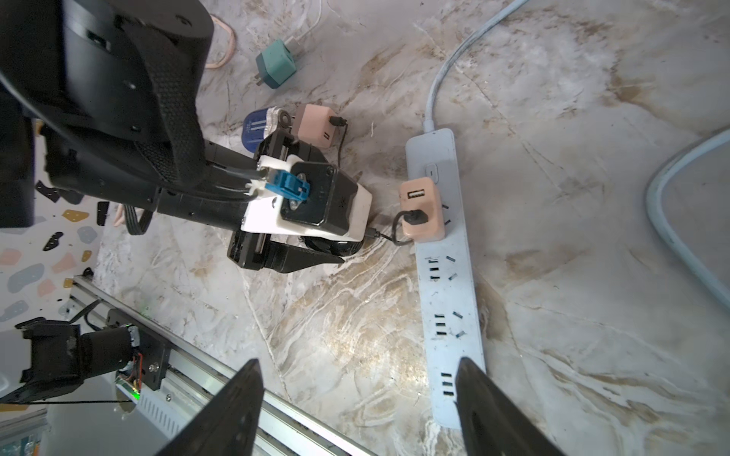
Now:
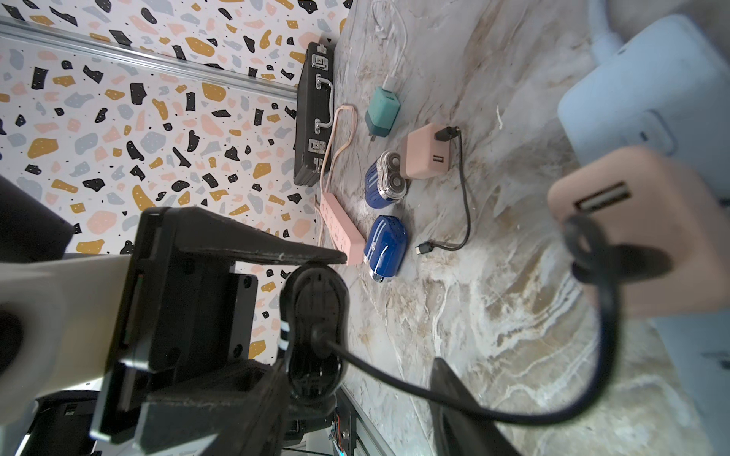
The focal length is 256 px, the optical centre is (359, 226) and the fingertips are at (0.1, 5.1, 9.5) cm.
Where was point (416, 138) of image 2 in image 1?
[314, 114]
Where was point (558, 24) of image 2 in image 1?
[413, 95]
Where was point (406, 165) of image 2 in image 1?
[299, 129]
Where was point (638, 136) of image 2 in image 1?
[429, 172]
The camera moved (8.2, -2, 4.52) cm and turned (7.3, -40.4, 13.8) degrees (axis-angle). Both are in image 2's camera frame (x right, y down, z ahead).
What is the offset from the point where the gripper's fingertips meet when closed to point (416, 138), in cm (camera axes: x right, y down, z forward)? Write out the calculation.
In image 1: (314, 114)
Lens distortion: small
With the camera's turn undone = (314, 114) rotated by (-7.3, 40.4, -13.8) degrees = (480, 134)
Shift in x = 480 - 416 = 64 px
Pixels from centre = 480 - 359 = 121 px
Depth = (focal length * move right - pixels from centre * move ahead) / shift = (256 * 8.2 - 121 * 4.52) / 64 = (2099.2 - 546.92) / 64 = 1552.28 / 64 = 24.3 cm
Right of the camera ≈ 5.5 cm
Down from the camera ≈ -7.7 cm
Offset = (right, down, depth) - fingertips = (5.5, -7.7, 24.3) - (0.1, 5.1, 9.5) = (5.4, -12.8, 14.8) cm
Would the fingertips close on that exact spot? no
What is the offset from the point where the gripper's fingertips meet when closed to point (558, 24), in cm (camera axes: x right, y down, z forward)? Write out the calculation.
In image 1: (413, 95)
Lens distortion: small, but non-square pixels can throw off triangulation
Estimated depth ≈ 15.1 cm
Right of the camera ≈ 11.8 cm
Down from the camera ≈ -11.2 cm
Offset = (right, down, depth) - fingertips = (11.8, -11.2, 15.1) - (0.1, 5.1, 9.5) = (11.7, -16.3, 5.6) cm
Would the fingertips close on that exact spot? no
